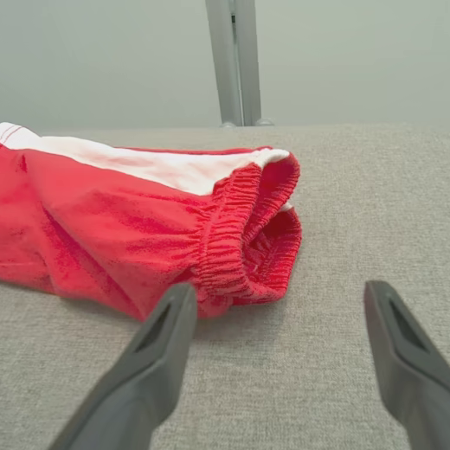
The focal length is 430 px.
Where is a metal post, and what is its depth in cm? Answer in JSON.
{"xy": [226, 39], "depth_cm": 56.5}
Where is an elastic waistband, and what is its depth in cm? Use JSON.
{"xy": [229, 236], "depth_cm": 17.5}
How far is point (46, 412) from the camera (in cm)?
18.7
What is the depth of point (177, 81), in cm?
60.4
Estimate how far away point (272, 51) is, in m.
0.584
